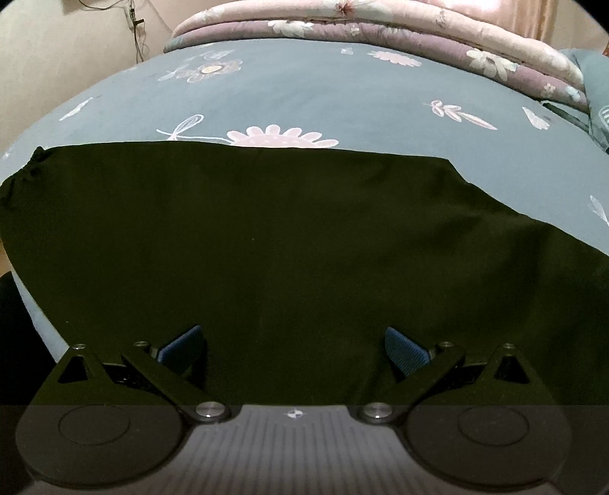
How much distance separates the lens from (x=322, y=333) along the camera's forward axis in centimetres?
15.1

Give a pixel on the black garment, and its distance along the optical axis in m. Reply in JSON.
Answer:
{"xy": [289, 267], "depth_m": 0.178}

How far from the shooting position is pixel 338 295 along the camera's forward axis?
0.164m

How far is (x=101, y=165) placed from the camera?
10.86 inches

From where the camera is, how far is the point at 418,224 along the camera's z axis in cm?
19.1

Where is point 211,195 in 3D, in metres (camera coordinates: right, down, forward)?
(-0.070, -0.055, 0.222)

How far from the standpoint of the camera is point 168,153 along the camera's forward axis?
0.878 feet

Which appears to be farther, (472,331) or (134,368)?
(472,331)

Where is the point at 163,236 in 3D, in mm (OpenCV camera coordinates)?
(-101, -20, 200)

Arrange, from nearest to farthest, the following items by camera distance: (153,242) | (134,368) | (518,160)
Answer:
(134,368), (153,242), (518,160)

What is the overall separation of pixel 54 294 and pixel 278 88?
17.11 inches

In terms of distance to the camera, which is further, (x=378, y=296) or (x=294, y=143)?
(x=294, y=143)

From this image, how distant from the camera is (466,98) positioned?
16.17 inches

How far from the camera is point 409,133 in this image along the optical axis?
29.9 cm

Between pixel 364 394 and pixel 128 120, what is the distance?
53.6cm

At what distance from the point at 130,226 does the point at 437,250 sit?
0.788 feet

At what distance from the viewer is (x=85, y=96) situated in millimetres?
672

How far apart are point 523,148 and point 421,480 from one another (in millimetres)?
462
